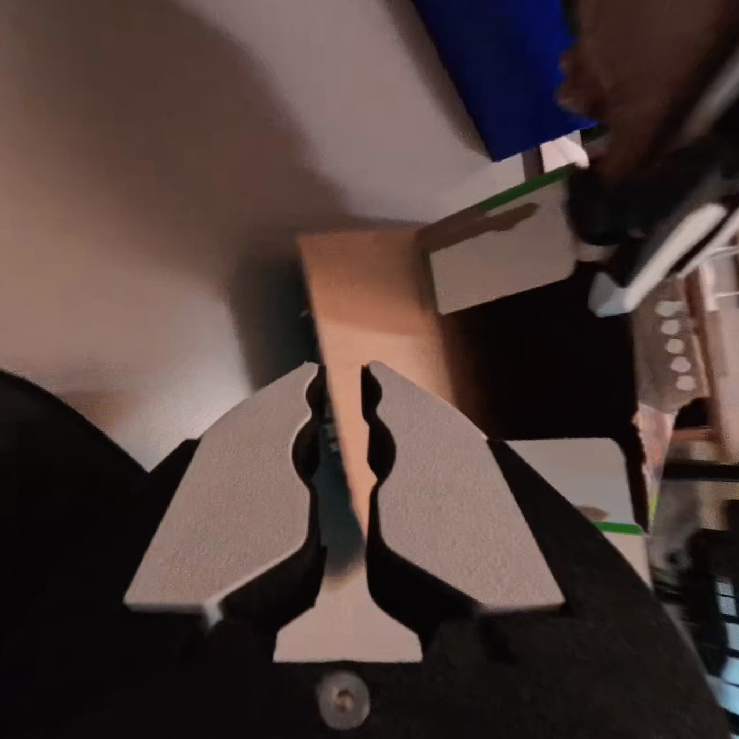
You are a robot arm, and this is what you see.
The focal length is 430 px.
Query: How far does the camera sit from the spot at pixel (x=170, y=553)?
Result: 6.7 centimeters
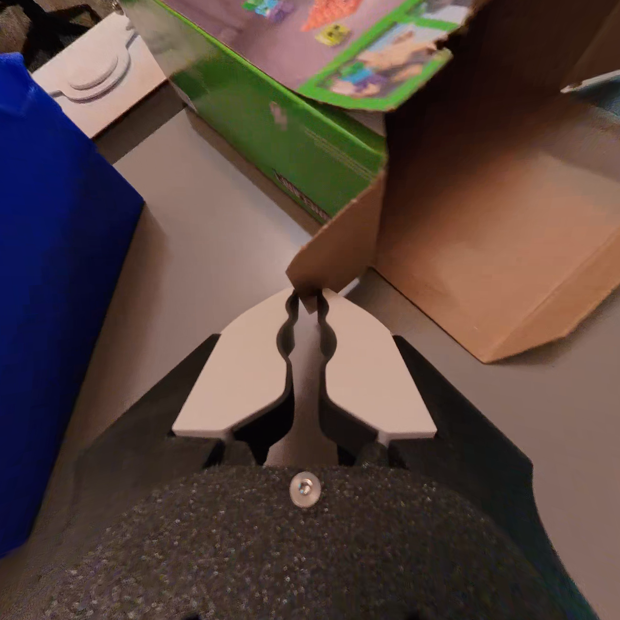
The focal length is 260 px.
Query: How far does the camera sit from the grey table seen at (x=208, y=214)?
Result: 21.8 centimeters
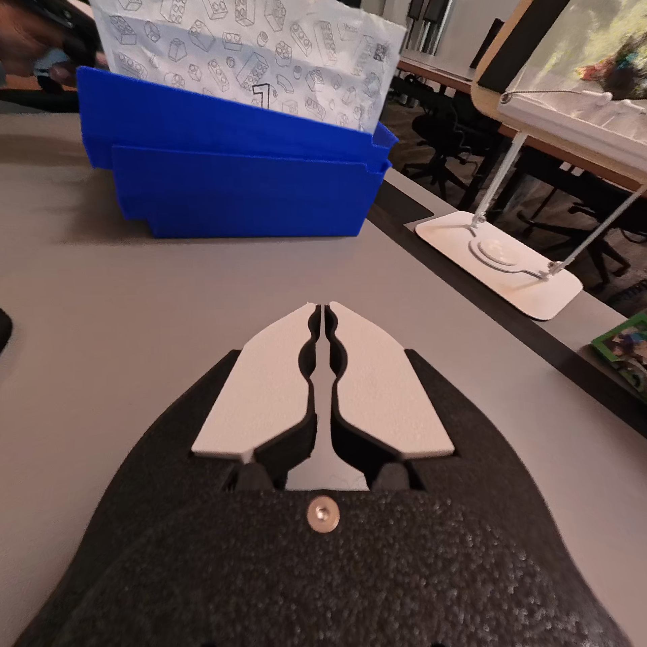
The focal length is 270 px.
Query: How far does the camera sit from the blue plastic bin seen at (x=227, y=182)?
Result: 27.6 centimeters
